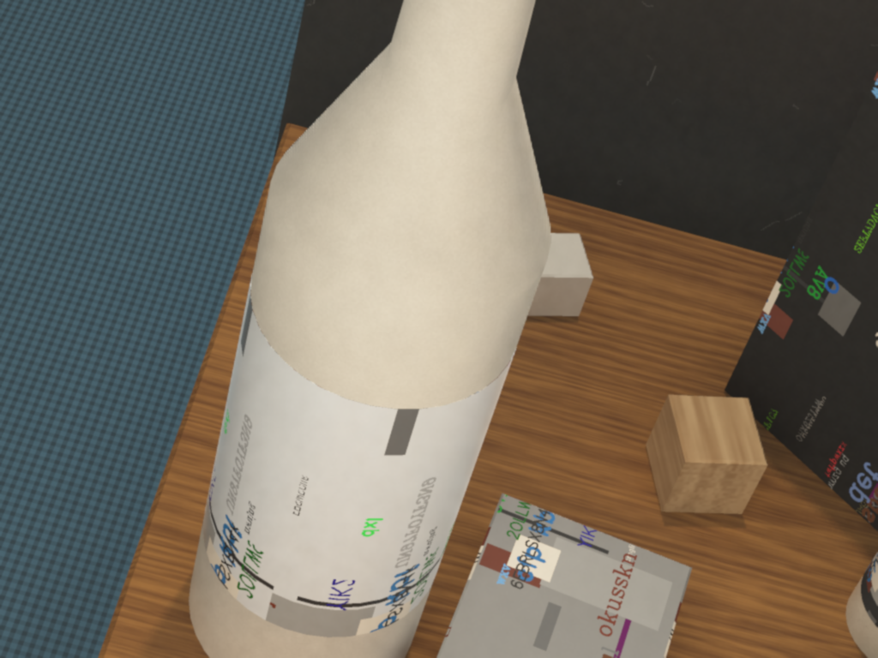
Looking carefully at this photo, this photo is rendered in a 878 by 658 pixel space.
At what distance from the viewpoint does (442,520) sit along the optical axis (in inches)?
22.83

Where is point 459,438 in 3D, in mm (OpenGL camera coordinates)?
(6, -30, -545)

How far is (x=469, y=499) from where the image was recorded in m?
0.701

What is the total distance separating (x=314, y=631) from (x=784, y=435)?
23.0 centimetres

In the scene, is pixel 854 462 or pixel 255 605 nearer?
pixel 255 605

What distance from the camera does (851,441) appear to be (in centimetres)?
72.1

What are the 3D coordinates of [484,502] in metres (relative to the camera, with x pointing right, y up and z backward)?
(0.016, -0.062, -0.701)

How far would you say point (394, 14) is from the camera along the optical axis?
0.864 m

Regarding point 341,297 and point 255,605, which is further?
point 255,605

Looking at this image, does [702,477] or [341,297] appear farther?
[702,477]

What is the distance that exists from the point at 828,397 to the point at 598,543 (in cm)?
11.2

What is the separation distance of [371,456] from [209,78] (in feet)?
4.568

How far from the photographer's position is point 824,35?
32.80 inches

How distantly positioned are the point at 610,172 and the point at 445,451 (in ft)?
1.260

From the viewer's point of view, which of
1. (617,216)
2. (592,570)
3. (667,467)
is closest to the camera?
(592,570)

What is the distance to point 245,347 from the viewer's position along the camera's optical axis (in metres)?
0.546

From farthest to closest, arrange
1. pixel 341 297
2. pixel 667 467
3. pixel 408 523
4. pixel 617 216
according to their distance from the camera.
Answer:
pixel 617 216 → pixel 667 467 → pixel 408 523 → pixel 341 297

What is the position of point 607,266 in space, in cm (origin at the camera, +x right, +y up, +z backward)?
(6.8, 2.5, -79.6)

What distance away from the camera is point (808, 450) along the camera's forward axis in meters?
0.740

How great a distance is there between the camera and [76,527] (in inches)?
59.43

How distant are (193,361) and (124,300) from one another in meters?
0.086

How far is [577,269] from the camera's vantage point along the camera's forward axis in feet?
2.482

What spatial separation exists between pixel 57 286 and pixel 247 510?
113.0 cm
